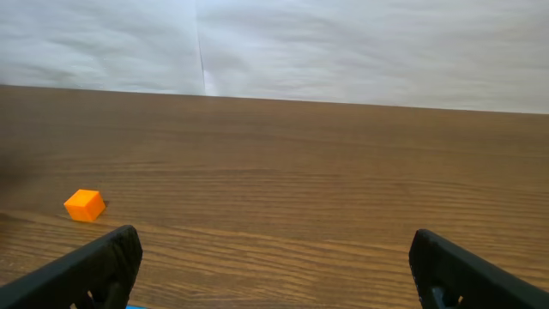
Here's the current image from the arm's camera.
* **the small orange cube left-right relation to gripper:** left
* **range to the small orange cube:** 32 centimeters
